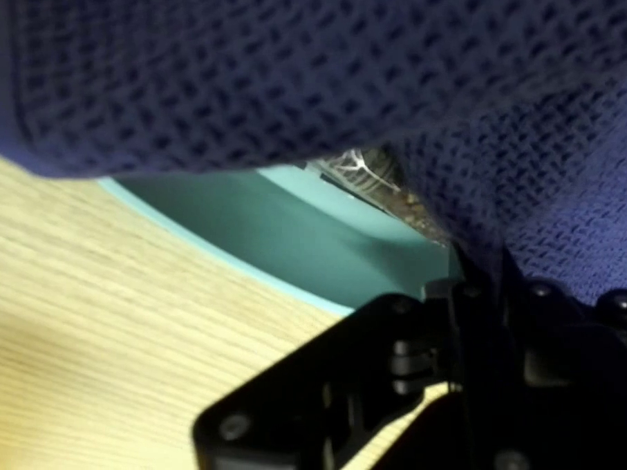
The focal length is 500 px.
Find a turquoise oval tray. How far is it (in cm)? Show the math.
Position in the image: (298, 241)
Edge pixels: (250, 274), (304, 171)
Span in the image = sqrt((304 - 250)^2 + (274 - 171)^2) = 116 px
Real span: about 4.3 cm
Distance = focal length * real span / span in the image = 500 * 4.3 / 116 = 18.5 cm
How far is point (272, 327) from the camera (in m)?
0.218
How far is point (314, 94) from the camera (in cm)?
8.9
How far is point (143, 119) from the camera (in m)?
0.088
